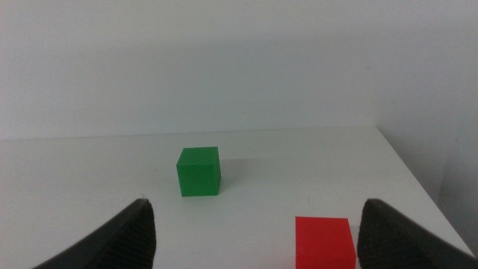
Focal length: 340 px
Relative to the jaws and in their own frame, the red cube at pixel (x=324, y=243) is 6.6 centimeters right, 11.8 centimeters down and 14.1 centimeters forward.
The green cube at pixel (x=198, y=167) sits 32.7 centimeters from the gripper's fingertips.
